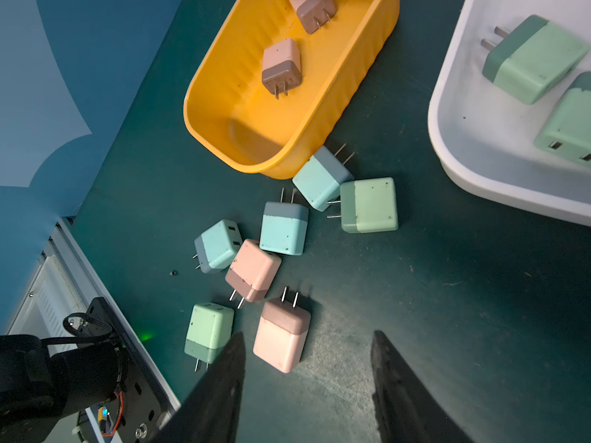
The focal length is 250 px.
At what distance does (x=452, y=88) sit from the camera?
0.17 meters

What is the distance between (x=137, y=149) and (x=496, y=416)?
52.2 centimetres

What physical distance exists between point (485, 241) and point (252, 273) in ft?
0.66

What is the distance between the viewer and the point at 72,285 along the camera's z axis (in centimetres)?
42.5

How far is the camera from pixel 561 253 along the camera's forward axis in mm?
170

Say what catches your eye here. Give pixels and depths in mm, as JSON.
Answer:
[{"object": "dark green mat", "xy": [446, 288], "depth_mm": 196}, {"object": "loose plugs", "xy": [284, 229], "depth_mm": 239}]

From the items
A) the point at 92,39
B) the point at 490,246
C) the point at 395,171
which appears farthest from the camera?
the point at 92,39

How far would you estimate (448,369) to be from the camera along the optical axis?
187mm

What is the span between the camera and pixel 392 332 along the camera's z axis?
20.8cm

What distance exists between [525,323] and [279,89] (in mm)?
302

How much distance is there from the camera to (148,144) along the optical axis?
40.3cm

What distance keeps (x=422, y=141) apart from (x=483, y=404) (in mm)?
194

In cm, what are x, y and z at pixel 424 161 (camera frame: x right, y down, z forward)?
(11.6, -5.0, 21.9)

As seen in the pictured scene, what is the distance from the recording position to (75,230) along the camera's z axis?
0.45 meters

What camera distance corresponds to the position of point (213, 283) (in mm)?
298

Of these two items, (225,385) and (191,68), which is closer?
(225,385)

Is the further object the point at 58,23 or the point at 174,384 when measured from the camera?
the point at 58,23

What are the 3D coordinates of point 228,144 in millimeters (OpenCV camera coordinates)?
(-82, -89, 304)
